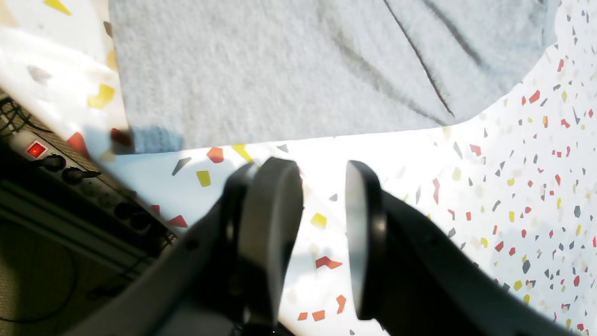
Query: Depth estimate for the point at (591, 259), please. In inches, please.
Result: The depth is 18.0 inches.
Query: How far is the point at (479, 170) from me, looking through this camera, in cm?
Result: It's 33.9 centimeters away.
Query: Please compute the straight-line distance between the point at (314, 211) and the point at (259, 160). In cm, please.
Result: Best guess: 5.3 centimeters.
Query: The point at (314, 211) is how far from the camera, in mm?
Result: Its depth is about 244 millimeters.
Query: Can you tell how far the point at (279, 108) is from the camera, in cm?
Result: It's about 22.7 centimeters away.
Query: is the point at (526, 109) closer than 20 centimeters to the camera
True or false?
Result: False
